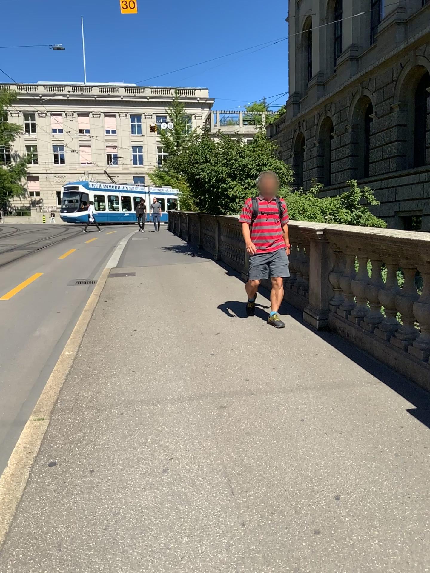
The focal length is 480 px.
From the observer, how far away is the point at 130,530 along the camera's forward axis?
2.03 meters

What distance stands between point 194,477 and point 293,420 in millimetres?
815

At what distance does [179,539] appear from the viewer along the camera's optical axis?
77.8 inches

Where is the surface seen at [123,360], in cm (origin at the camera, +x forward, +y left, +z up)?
(409, 79, -65)

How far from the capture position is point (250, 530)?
200 cm

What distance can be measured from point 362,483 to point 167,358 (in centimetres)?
222

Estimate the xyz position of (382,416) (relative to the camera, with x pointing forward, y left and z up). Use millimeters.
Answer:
(2951, -1033, -813)

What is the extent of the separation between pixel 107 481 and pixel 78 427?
0.66 m

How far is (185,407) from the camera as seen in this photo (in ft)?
10.6

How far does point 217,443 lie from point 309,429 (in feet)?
1.82

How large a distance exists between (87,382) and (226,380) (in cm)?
106

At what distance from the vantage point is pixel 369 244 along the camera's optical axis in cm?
398

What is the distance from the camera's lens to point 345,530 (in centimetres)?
198

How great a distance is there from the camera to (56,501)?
7.39ft

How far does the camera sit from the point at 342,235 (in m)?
4.28

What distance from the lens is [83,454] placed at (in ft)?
8.68

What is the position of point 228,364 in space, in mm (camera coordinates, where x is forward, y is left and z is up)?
(4008, -105, -672)
